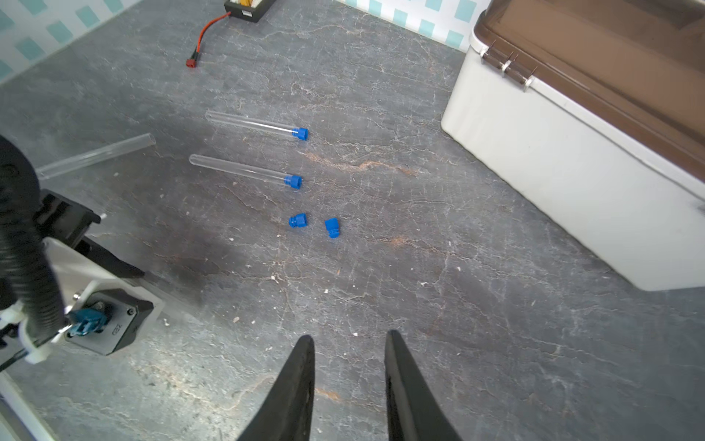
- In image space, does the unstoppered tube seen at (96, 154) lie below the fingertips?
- no
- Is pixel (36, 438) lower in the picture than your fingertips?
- yes
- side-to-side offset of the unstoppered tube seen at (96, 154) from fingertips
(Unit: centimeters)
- left: 35.4 centimeters
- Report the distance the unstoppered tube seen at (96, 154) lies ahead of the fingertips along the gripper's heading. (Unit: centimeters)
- 27.7 centimeters
